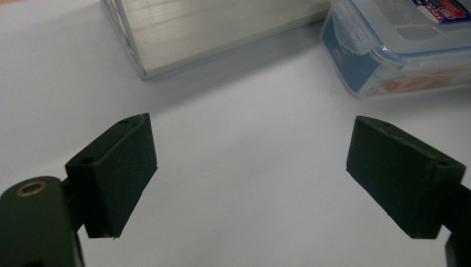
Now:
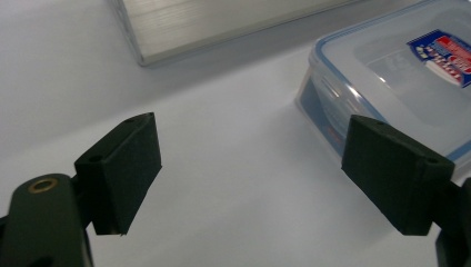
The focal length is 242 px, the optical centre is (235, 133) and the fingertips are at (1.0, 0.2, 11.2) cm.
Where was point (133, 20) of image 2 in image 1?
[135, 34]
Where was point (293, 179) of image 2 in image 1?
[297, 181]
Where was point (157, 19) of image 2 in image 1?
[157, 33]
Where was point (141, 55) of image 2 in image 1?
[143, 69]
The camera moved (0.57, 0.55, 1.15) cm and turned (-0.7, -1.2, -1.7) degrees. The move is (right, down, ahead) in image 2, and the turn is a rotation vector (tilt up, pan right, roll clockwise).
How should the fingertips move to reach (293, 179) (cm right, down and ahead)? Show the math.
In image 1: (297, 181)
Lens distortion: small
Corrected for the turn = (297, 181) rotated by (0.7, 1.2, 1.7) degrees = (301, 180)
Disparity in x = 301 − 293 = 8 px, too small to triangulate
Estimated depth ≈ 20.3 cm
Right of the camera = (x − centre x) × depth / focal length = (293 − 235) × 20.3 / 242 = 4.9 cm
Down from the camera = (y − centre y) × depth / focal length = (179 − 133) × 20.3 / 242 = 3.9 cm
Offset = (right, down, depth) − fingertips = (4.9, 3.9, 20.3) − (1.0, 0.2, 11.2) = (3.9, 3.7, 9.1) cm
Between the fingers? no
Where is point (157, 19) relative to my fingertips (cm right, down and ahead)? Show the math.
In image 1: (157, 33)
Lens distortion: small
Corrected for the turn = (157, 33) rotated by (0.7, 1.2, 1.7) degrees = (165, 28)
Disparity in y = 28 − 19 = 9 px, too small to triangulate
Estimated depth ≈ 27.0 cm
Right of the camera = (x − centre x) × depth / focal length = (157 − 235) × 27.0 / 242 = -8.7 cm
Down from the camera = (y − centre y) × depth / focal length = (19 − 133) × 27.0 / 242 = -12.7 cm
Offset = (right, down, depth) − fingertips = (-8.7, -12.7, 27.0) − (1.0, 0.2, 11.2) = (-9.7, -12.9, 15.8) cm
Between the fingers? no
